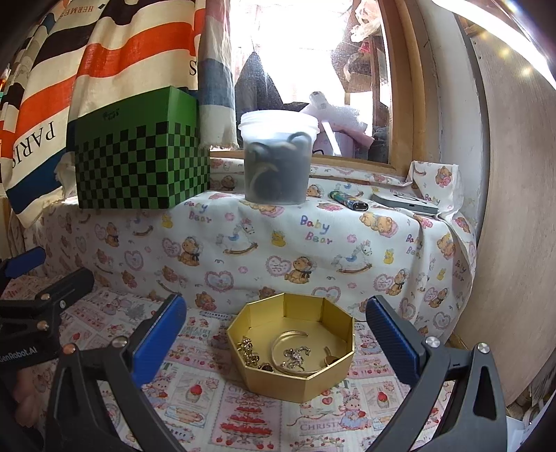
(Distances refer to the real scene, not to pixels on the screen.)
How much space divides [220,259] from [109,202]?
0.532ft

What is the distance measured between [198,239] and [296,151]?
0.147 metres

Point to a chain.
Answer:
(247, 349)

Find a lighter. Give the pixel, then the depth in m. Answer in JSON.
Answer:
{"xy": [347, 200], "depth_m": 0.247}

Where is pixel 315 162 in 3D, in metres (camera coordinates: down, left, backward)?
(-0.126, -0.067, -0.351)

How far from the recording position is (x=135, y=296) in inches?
10.28

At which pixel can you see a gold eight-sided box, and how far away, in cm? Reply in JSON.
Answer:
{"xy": [295, 351], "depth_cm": 20.1}

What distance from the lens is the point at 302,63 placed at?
630 mm

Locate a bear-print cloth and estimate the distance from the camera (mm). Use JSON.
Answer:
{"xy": [312, 243], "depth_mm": 223}

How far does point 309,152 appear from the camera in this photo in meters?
0.231

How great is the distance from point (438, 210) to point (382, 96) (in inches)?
29.73

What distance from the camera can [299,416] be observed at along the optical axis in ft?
0.417

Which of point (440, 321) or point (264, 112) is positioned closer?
point (264, 112)

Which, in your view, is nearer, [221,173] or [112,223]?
[112,223]

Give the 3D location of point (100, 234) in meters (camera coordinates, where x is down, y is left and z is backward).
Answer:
(0.000, 0.263, -0.237)

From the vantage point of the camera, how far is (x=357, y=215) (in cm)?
21.8

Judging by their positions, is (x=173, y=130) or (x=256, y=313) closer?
(x=173, y=130)

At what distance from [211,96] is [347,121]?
0.271 metres

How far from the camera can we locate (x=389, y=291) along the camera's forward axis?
0.238 meters

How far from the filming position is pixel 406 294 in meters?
0.239

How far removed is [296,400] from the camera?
140 millimetres

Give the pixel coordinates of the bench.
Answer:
(194,410)

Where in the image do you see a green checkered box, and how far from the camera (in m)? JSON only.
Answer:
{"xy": [138, 163], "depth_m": 0.184}
